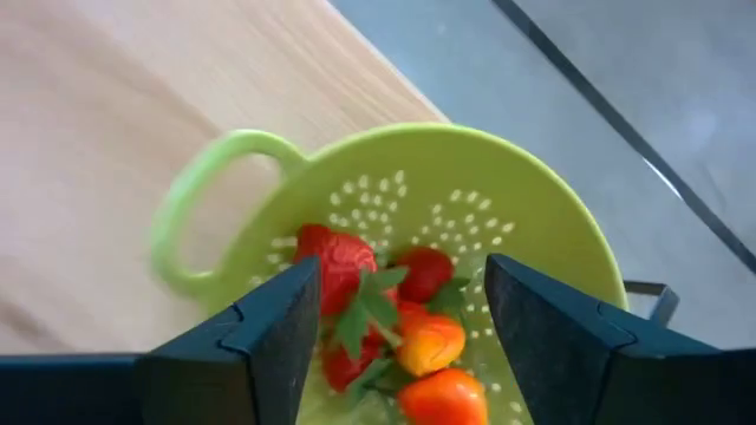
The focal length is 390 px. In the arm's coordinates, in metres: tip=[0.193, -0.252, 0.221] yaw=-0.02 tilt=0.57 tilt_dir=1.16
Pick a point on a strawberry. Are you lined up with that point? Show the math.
Strawberry: pixel (337, 266)
Going straight down, the gripper lands at: (374, 275)
Error right in the picture ≈ -0.015 m
Error up in the picture ≈ 0.004 m
Picture right, in the arm's axes = (cos(yaw), sin(yaw)) = (cos(-0.02), sin(-0.02)) = (1.000, -0.020)
Picture up, in the arm's axes = (-sin(yaw), cos(yaw)) = (0.020, 1.000)
Move = error right * picture right + error up * picture up = -0.015 * (1.000, -0.020) + 0.004 * (0.020, 1.000) = (-0.015, 0.004) m
New position = tip + move = (0.193, -0.252) + (-0.015, 0.004) = (0.178, -0.248) m
Length of the move = sqrt((-0.015)^2 + 0.004^2) = 0.016 m
Lined up (within 0.02 m)? 0.016 < 0.02, so yes
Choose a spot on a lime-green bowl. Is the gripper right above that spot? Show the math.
Lime-green bowl: pixel (534, 224)
Going straight down, the gripper lands at: (374, 275)
Error right in the picture ≈ 0.066 m
Error up in the picture ≈ 0.021 m
Picture right, in the arm's axes = (cos(yaw), sin(yaw)) = (cos(-0.02), sin(-0.02)) = (1.000, -0.020)
Picture up, in the arm's axes = (-sin(yaw), cos(yaw)) = (0.020, 1.000)
Move = error right * picture right + error up * picture up = 0.066 * (1.000, -0.020) + 0.021 * (0.020, 1.000) = (0.066, 0.020) m
New position = tip + move = (0.193, -0.252) + (0.066, 0.020) = (0.259, -0.232) m
Length of the move = sqrt(0.066^2 + 0.020^2) = 0.069 m
Lined up (within 0.02 m)? 0.069 >= 0.02, so no
